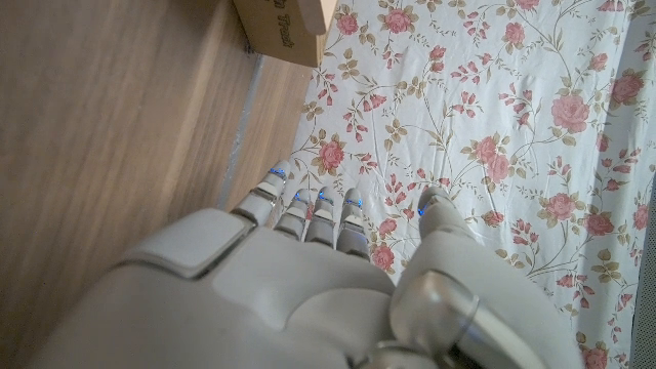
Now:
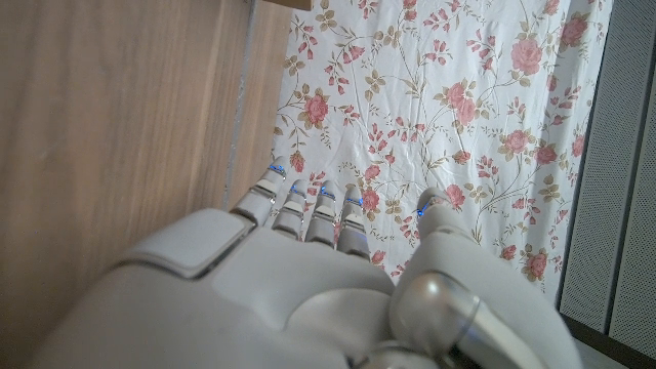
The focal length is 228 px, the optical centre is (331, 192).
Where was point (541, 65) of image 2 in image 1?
[589, 123]
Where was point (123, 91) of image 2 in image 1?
out of view
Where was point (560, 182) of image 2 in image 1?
[620, 260]
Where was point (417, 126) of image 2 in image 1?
[441, 180]
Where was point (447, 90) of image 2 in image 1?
[476, 144]
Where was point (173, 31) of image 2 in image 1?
[113, 97]
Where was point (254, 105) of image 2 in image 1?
[257, 155]
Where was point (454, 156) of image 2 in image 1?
[484, 216]
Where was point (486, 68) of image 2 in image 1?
[522, 123]
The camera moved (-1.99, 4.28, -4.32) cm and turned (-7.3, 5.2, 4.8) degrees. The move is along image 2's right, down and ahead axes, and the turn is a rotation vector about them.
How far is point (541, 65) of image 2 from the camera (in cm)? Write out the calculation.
In image 1: (589, 123)
Lens distortion: small, but non-square pixels can throw off triangulation
Depth ≈ 59.4 cm
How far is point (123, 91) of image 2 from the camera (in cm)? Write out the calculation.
In image 1: out of view, so can't triangulate
Depth ≈ 10.5 cm
